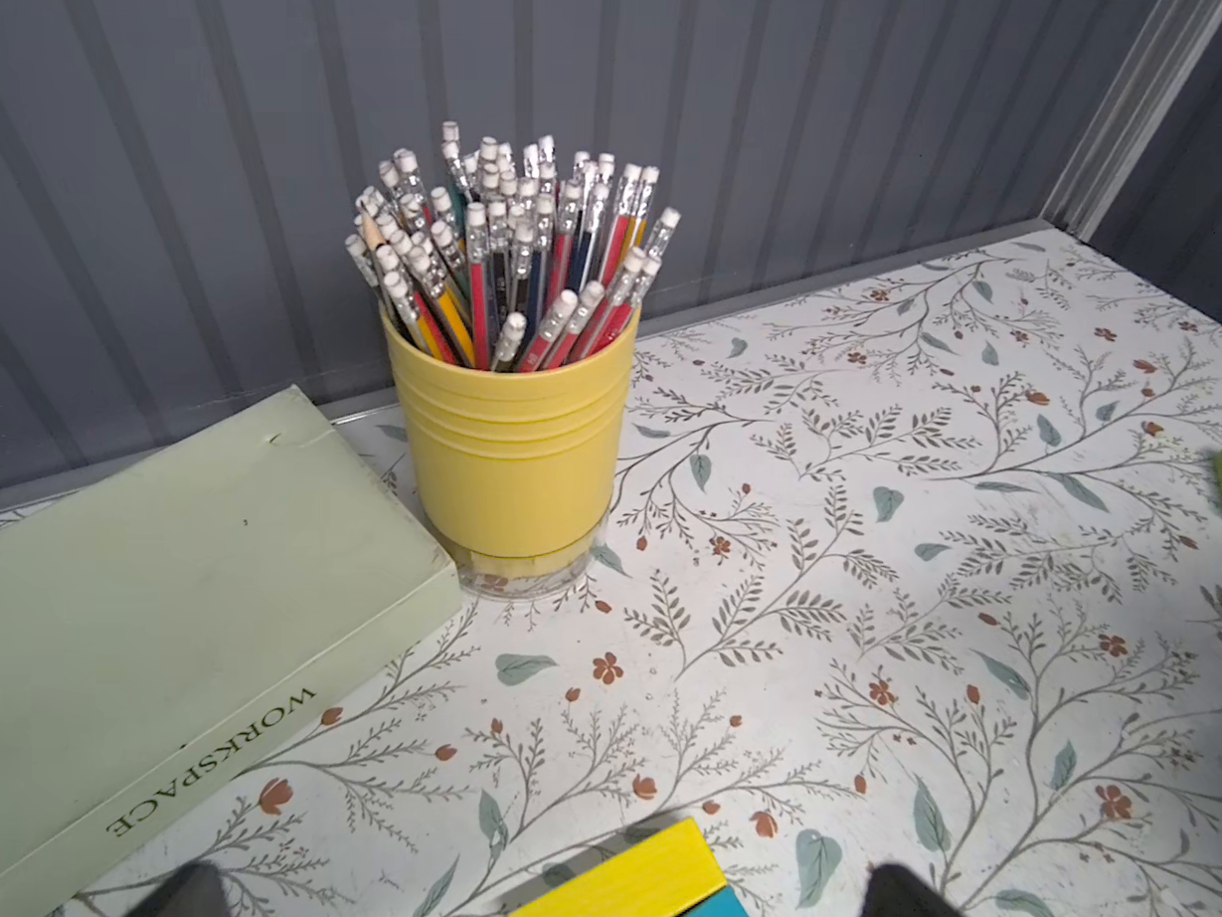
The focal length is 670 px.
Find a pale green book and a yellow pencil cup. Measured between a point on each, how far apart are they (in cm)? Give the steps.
Pale green book: pixel (27, 702), depth ≈ 29.8 cm
Yellow pencil cup: pixel (511, 437), depth ≈ 28.3 cm
Offset in the image plane ≈ 24.3 cm
Depth offset = 29.8 - 28.3 = 1.5 cm
Total distance = √(offset in the image plane² + depth offset²) = √(24.3² + 1.5²) = 24.3 cm
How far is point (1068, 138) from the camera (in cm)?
64.3
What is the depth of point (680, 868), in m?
0.283
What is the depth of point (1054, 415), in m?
0.481
